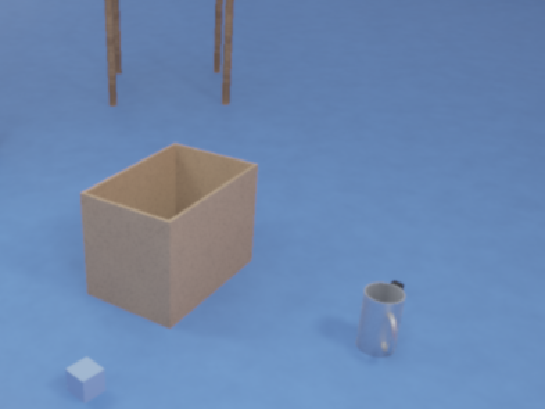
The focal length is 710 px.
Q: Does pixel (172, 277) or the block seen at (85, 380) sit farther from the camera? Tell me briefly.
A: Pixel (172, 277) sits farther back.
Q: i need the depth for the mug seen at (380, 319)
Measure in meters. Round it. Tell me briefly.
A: Approximately 1.2 metres.
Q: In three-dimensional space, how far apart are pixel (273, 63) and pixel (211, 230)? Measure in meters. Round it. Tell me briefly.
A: My estimate is 1.7 metres.
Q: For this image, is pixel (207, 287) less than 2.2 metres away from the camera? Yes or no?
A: yes
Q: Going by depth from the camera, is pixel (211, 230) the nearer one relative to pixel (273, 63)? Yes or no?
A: yes
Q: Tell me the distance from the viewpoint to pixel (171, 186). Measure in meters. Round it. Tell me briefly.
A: 1.5 metres, roughly.
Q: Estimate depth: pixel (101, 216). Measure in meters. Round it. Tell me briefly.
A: Around 1.2 metres.
